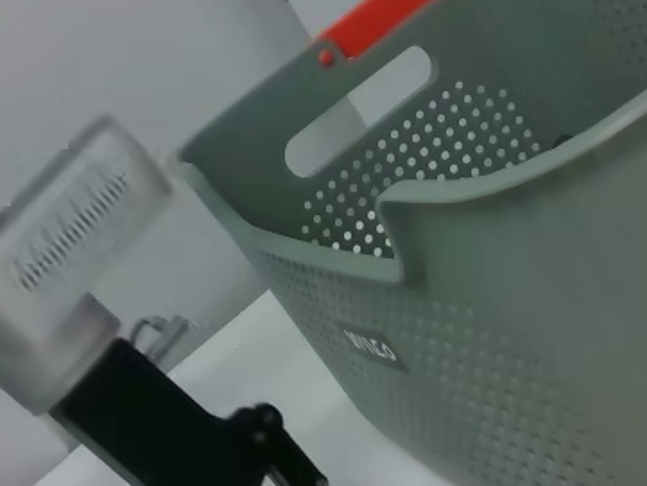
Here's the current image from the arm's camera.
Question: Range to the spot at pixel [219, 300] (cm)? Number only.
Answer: 90.8

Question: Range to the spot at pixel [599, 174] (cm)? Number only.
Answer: 29.7

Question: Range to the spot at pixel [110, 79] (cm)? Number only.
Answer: 84.8

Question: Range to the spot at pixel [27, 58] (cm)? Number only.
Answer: 81.5

